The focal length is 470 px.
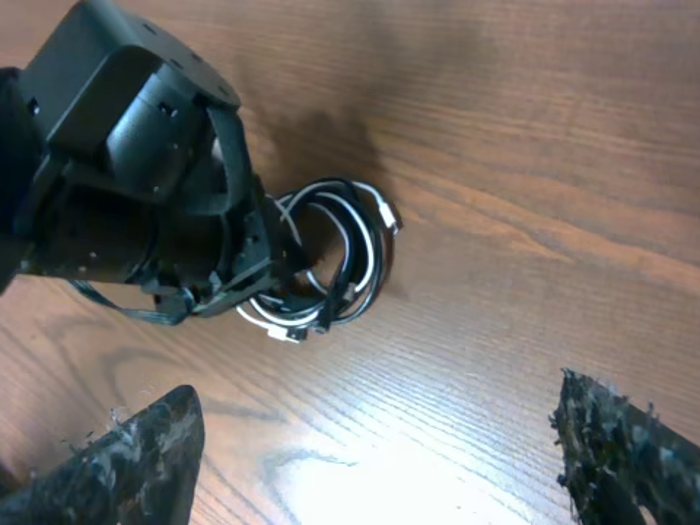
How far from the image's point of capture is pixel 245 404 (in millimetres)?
395

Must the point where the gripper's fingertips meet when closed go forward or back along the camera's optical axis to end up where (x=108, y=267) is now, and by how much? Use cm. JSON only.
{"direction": "forward", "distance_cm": 13.5}

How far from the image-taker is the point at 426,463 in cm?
32.3

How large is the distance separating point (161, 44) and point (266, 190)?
223 mm

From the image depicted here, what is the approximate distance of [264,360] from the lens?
15.49 inches

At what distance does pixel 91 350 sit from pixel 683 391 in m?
0.51

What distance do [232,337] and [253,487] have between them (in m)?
0.12

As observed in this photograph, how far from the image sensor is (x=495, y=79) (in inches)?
13.51

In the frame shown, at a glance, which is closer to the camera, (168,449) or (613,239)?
(168,449)

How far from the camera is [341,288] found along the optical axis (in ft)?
1.17

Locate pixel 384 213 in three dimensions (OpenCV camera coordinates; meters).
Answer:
(0.026, -0.037, 0.360)

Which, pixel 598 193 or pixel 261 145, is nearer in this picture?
pixel 598 193

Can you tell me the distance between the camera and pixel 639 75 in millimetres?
300

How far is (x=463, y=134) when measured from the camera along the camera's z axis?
34.7 centimetres

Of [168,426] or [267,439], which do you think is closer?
[168,426]

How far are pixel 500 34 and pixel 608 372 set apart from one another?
0.25 meters

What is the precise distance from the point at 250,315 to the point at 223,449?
114 millimetres

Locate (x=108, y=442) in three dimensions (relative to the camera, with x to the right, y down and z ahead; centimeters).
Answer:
(-3.9, 2.9, 7.7)

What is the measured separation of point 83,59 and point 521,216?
0.26m

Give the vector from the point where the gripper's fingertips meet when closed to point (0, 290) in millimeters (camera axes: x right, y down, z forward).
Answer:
(-140, -23, 94)

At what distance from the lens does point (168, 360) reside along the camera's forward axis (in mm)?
439

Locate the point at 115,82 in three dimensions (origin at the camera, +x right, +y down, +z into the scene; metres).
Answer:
(-0.088, -0.067, 0.179)

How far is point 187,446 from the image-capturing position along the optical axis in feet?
0.32

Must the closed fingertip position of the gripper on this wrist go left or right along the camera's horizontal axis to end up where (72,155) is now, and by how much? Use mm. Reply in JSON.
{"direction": "left", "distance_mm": 112}

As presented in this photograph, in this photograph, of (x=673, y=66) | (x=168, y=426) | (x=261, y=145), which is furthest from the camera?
(x=261, y=145)

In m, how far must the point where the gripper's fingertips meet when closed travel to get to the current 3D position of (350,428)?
0.27

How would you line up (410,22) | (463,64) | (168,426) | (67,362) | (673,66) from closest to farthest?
(168,426), (673,66), (463,64), (410,22), (67,362)
